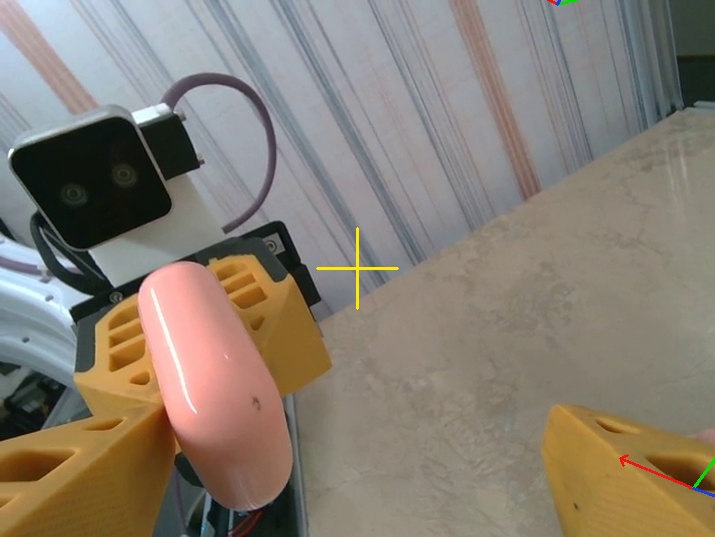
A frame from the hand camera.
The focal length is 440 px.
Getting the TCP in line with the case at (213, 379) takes 1 inch to the left and 1 inch up.
